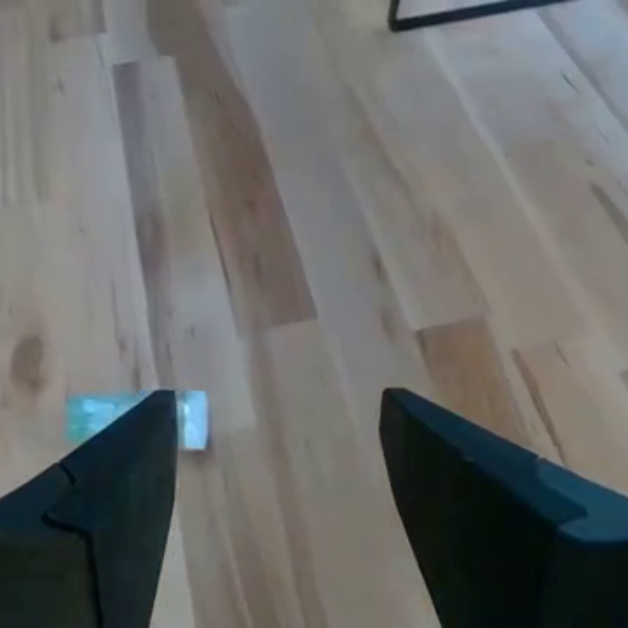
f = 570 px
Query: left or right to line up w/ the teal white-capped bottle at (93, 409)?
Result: left
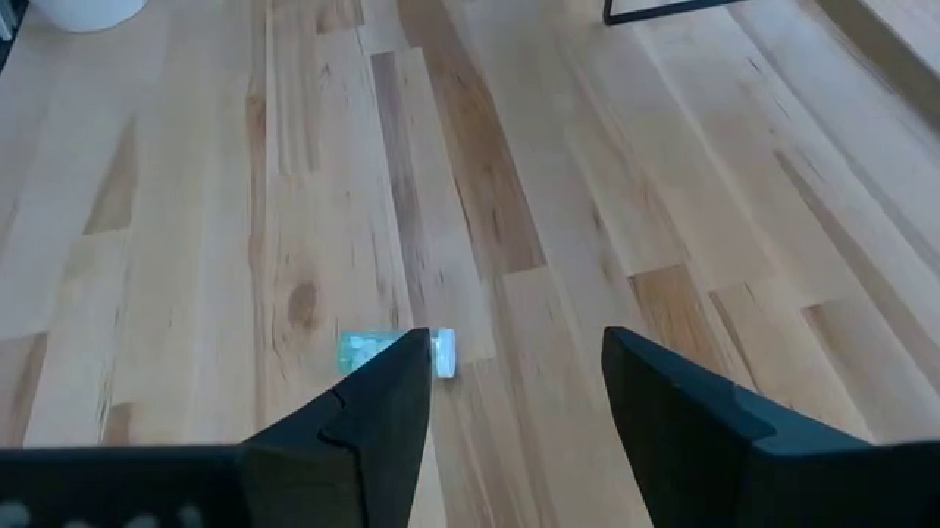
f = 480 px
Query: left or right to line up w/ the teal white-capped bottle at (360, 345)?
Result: left
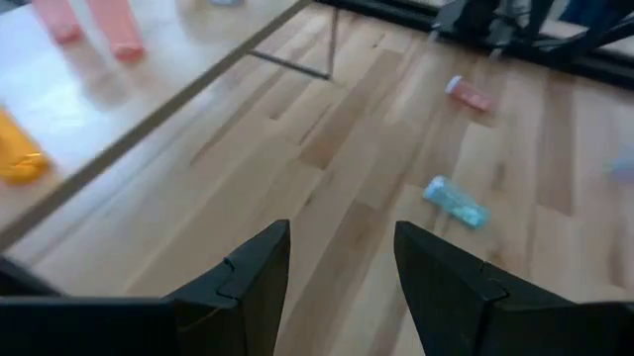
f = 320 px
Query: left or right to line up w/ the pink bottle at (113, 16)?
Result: left
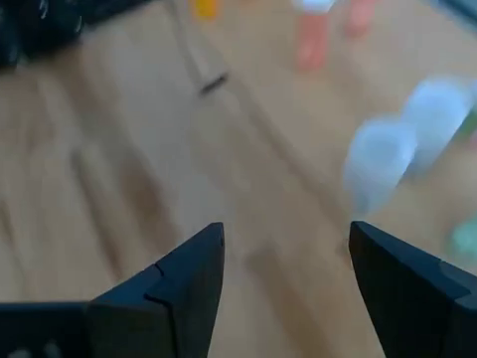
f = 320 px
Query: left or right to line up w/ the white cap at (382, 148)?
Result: right
